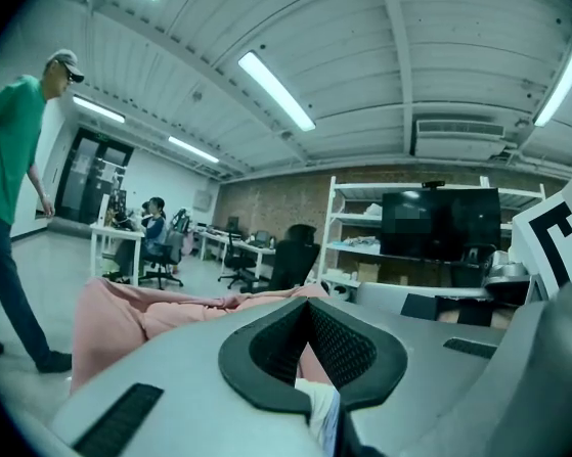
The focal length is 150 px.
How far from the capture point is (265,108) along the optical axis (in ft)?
6.662

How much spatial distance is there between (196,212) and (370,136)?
5.236 meters

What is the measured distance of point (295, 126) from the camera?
219.6cm

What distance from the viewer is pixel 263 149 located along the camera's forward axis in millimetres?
3273

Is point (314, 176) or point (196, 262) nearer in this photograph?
point (314, 176)

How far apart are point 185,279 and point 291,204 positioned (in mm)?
2438

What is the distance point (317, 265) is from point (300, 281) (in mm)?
1432

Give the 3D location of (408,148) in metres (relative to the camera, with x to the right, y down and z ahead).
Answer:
(1.903, -1.261, 1.816)

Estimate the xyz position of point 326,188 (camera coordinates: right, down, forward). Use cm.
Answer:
(78.2, -77.2, 285.2)

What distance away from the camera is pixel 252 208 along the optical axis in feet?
13.335

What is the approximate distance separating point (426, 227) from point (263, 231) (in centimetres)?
269.6

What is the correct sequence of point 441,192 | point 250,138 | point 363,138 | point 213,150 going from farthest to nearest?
1. point 213,150
2. point 250,138
3. point 363,138
4. point 441,192

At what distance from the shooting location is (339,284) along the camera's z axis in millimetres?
2177

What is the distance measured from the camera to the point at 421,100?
1.112 meters

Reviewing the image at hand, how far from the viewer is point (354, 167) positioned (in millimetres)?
2579

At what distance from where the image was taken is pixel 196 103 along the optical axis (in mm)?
2007

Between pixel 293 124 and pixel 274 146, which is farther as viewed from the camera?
pixel 274 146
